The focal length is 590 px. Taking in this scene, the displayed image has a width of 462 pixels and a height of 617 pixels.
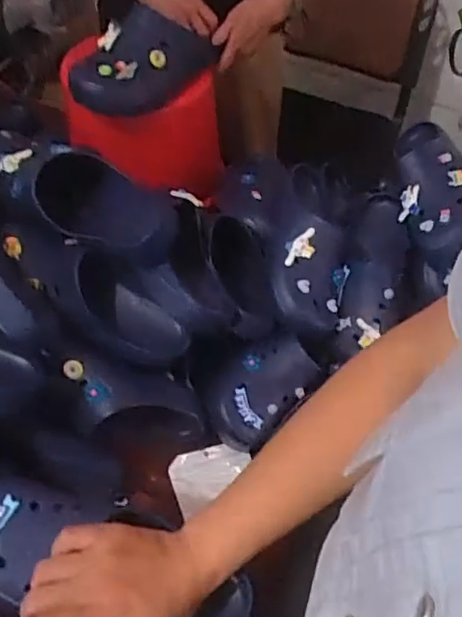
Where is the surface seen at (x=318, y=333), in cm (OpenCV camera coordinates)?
(13.1, 3.8, 87.3)

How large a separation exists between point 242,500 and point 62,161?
1.577ft

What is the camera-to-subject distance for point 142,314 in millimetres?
818

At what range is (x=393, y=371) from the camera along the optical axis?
0.410 meters

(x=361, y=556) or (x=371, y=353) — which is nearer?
(x=361, y=556)

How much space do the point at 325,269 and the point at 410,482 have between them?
25.48 inches

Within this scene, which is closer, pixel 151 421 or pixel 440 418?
pixel 440 418

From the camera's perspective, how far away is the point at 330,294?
86.9cm

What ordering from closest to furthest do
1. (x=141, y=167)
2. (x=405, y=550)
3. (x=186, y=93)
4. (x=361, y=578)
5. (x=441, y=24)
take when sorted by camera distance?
(x=405, y=550)
(x=361, y=578)
(x=186, y=93)
(x=141, y=167)
(x=441, y=24)

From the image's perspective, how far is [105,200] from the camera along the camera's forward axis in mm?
757

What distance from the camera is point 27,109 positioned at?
135.4 cm

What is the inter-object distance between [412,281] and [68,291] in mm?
506

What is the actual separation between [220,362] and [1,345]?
12.16 inches

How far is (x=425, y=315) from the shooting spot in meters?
0.413

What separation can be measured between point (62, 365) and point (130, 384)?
8.9cm

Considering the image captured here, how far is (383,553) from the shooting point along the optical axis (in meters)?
0.246

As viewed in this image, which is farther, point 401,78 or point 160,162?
point 401,78

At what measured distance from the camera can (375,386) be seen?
418mm

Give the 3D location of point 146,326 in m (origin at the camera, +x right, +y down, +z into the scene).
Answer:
(-0.113, 0.026, 0.817)

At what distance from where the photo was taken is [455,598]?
0.198m

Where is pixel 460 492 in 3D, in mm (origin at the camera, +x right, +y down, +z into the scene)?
(88, 70, 216)

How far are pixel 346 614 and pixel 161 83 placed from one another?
0.887m

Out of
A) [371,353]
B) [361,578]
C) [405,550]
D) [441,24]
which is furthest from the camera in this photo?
[441,24]
